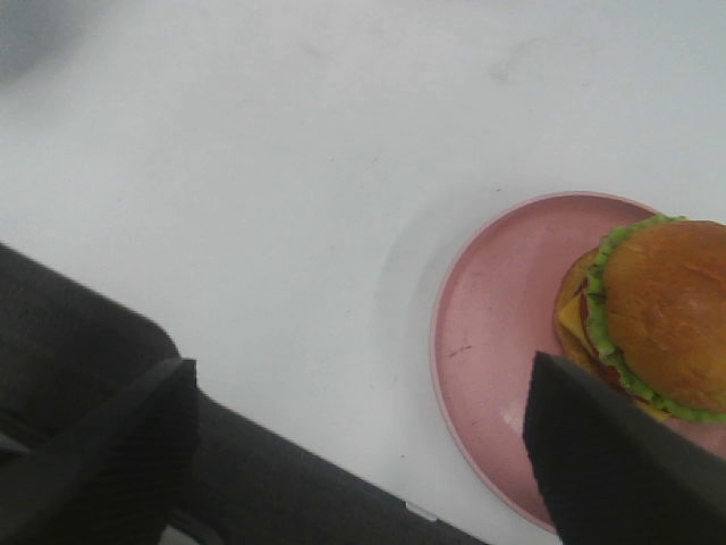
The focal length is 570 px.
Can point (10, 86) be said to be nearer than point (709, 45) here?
Yes

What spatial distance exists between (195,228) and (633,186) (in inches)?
12.29

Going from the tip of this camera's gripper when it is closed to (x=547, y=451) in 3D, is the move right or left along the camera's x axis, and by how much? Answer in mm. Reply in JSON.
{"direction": "right", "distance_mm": 36}

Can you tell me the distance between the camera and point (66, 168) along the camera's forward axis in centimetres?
38.2

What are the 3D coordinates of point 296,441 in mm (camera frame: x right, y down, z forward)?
(-40, 113, 337)

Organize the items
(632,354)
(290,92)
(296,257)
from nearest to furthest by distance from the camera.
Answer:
(632,354)
(296,257)
(290,92)

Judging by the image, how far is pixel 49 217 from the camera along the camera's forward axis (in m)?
0.37

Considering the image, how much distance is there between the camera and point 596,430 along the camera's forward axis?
0.301ft

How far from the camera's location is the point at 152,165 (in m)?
0.39

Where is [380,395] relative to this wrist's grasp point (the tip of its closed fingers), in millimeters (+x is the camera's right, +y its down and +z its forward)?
(10, 59, 230)

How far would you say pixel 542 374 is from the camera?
113 mm

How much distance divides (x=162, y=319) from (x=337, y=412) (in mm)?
123

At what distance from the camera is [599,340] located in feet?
1.02

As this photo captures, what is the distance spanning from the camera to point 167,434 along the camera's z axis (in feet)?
0.33

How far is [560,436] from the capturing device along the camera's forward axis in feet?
0.34

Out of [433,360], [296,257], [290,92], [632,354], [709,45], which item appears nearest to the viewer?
[632,354]

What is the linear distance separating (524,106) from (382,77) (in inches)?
4.30

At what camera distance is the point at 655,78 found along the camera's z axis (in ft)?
1.47

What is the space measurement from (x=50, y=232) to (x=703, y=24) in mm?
523

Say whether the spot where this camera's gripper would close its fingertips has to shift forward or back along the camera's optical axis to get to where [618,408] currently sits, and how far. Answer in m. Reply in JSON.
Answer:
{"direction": "back", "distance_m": 0.027}

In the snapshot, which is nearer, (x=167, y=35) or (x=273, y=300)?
(x=273, y=300)

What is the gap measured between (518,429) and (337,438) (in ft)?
0.36

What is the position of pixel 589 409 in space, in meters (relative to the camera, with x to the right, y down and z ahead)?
(0.037, 0.026, 0.094)

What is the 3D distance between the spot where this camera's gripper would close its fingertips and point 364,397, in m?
0.24

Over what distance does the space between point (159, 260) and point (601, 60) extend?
365 mm

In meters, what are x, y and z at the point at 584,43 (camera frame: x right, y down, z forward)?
(0.176, -0.164, 0.453)
